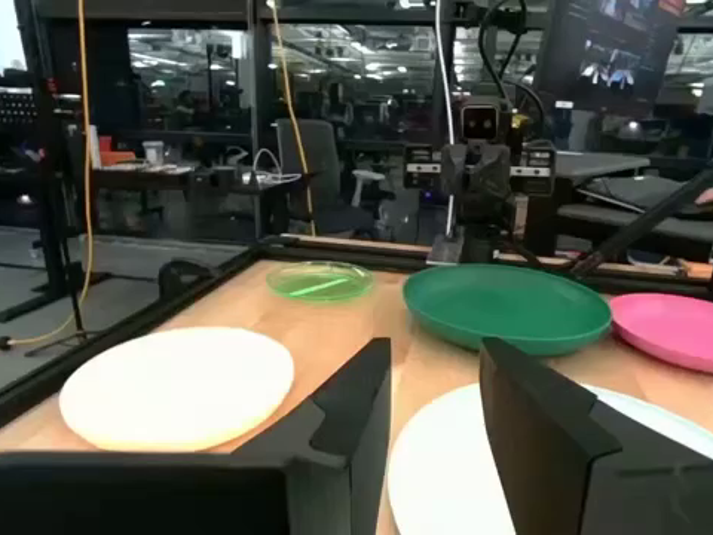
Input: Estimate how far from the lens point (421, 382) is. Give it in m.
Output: 0.463 m.
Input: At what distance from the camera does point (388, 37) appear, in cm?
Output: 336.9 cm.
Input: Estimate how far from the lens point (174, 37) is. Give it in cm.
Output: 349.4 cm.
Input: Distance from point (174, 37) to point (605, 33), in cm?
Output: 325.7 cm.
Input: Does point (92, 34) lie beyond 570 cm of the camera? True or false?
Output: False.
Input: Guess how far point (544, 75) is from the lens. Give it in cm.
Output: 97.7 cm.
